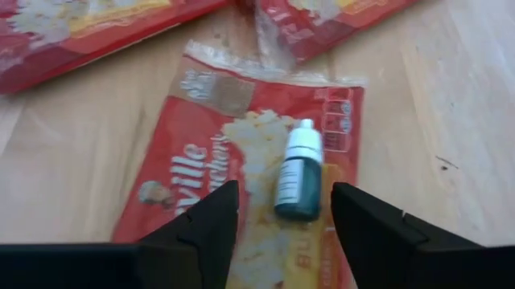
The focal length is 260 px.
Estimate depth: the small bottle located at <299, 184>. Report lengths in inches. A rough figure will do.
About 4 inches.
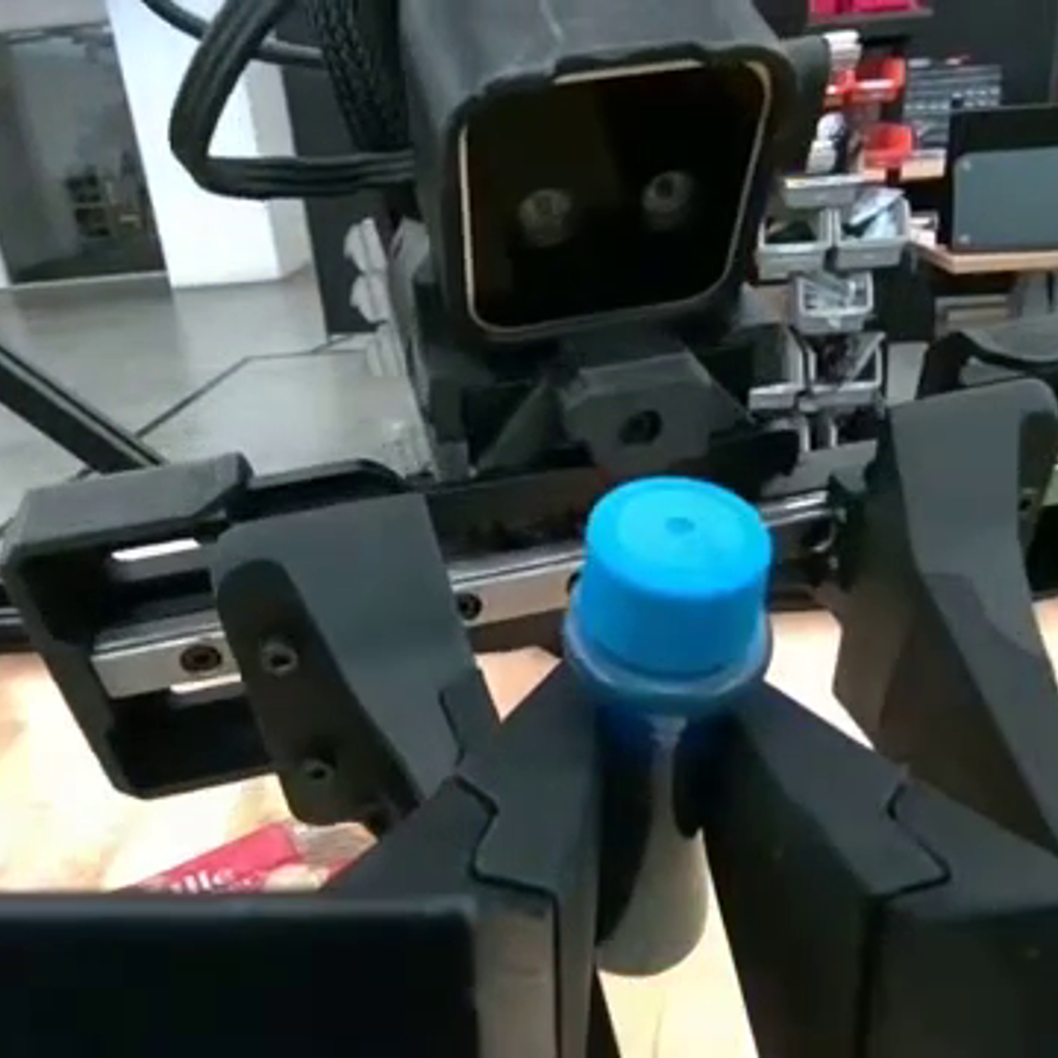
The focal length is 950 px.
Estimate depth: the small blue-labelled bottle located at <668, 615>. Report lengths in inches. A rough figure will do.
About 3 inches.
